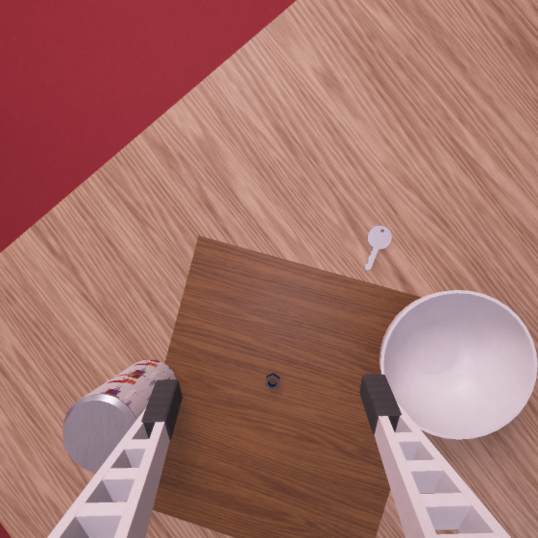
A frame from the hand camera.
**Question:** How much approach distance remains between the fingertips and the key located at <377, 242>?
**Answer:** ~25.0cm

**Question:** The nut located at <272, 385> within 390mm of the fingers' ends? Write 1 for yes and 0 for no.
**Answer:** 1

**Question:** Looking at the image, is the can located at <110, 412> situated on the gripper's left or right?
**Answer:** left

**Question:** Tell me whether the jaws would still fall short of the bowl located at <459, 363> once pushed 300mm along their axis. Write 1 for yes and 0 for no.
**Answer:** 0

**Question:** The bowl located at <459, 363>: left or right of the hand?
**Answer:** right

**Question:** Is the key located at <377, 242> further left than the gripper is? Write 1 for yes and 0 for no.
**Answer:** 0

